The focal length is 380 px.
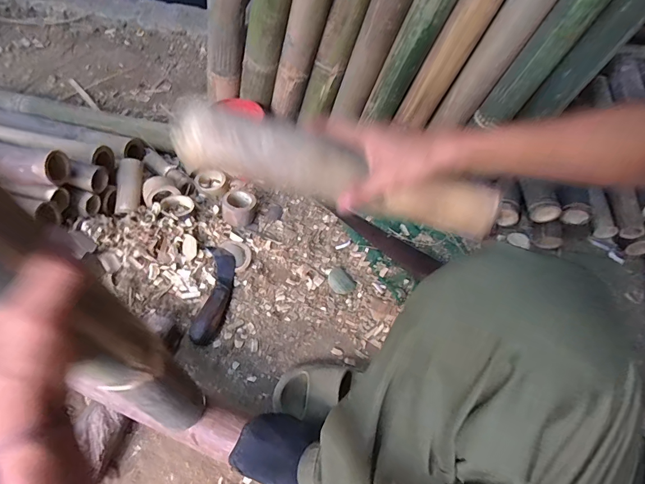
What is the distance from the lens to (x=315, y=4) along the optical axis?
28.93 inches

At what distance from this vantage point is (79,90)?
114.0cm

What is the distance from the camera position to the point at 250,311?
2.481 feet

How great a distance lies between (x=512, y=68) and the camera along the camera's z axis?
796mm

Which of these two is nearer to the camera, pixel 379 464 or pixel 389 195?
pixel 379 464

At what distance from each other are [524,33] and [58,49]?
4.668 ft

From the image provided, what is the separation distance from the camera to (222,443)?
0.53m

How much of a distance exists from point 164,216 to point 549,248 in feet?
2.92

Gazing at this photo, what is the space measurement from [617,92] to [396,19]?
0.73 metres

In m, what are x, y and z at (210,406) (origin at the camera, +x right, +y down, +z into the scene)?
(-0.167, 0.243, 0.547)

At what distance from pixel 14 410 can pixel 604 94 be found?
1372 mm

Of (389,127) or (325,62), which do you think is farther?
(325,62)

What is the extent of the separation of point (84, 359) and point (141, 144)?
827mm

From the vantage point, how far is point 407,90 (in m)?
0.87

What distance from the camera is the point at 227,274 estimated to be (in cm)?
78.1

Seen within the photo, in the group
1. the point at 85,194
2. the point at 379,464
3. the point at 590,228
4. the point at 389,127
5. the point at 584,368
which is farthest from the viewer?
the point at 590,228

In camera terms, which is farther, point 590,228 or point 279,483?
point 590,228

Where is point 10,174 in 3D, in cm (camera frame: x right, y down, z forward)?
(-57.0, -12.4, 65.2)

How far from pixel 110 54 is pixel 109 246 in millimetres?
868

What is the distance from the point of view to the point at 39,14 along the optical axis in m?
1.34

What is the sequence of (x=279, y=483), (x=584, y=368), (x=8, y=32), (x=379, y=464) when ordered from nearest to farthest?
(x=584, y=368), (x=379, y=464), (x=279, y=483), (x=8, y=32)

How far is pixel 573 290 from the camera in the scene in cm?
20.6

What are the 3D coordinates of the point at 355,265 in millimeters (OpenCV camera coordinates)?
(72, 53, 848)
